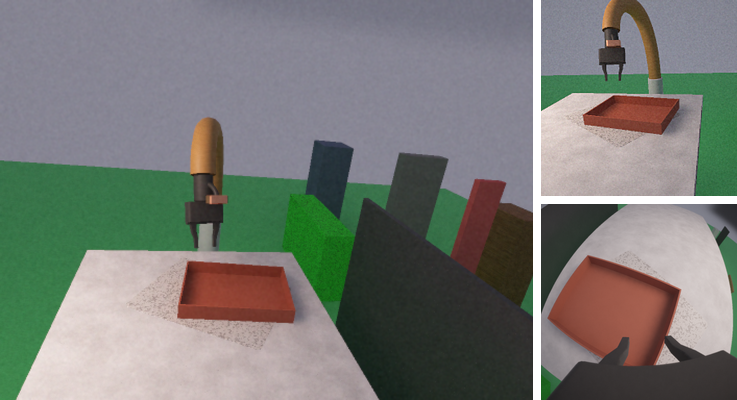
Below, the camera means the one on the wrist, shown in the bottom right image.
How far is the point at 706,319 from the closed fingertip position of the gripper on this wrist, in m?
0.26

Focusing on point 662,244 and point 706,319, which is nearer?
point 706,319

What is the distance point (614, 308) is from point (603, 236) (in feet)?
1.12

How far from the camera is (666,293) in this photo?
0.955ft

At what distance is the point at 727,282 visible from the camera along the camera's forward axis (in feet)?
1.13

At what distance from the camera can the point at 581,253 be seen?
13.09 inches

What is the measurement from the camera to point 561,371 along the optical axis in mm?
188

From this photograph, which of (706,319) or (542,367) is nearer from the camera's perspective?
(706,319)

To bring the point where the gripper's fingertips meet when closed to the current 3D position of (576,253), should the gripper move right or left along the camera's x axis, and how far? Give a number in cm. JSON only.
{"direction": "left", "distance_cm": 26.9}

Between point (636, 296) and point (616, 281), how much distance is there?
0.254 ft

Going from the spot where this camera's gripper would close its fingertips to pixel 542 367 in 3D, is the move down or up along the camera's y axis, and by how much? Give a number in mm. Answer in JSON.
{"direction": "down", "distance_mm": 943}

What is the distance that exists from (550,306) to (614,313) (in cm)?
23.9

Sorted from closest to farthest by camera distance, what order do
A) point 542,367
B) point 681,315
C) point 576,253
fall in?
point 681,315
point 576,253
point 542,367

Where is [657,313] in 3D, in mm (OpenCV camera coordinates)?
(50, 30, 270)

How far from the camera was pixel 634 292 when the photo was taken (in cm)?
28.5

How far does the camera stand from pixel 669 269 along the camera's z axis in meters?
0.33

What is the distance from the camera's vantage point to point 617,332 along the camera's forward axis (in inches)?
9.66

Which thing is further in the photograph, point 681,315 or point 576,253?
point 576,253

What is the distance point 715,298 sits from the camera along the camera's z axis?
307 mm

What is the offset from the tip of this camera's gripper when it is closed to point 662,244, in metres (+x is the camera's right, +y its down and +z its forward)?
(0.090, -0.295, 0.250)

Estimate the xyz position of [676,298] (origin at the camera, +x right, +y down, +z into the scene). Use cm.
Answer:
(9.9, -0.8, 25.7)

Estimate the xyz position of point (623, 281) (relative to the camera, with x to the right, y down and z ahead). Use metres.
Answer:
(-0.047, -0.061, 0.294)

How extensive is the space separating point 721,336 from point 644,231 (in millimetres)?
544

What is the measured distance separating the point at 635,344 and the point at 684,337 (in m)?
0.14

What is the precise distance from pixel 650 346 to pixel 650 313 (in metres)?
0.09

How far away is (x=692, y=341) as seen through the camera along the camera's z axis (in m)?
0.25

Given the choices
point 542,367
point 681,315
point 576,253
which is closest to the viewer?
point 681,315
